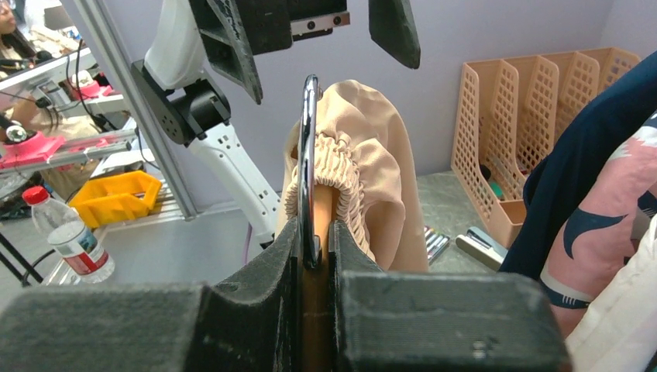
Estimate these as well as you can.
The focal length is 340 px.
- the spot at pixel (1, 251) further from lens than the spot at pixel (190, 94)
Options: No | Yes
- Yes
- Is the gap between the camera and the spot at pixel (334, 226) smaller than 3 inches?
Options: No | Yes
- No
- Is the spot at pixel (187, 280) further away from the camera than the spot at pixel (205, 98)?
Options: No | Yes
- Yes
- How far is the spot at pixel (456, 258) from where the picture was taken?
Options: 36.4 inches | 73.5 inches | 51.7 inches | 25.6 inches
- 25.6 inches
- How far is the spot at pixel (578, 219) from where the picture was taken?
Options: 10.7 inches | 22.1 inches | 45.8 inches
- 10.7 inches
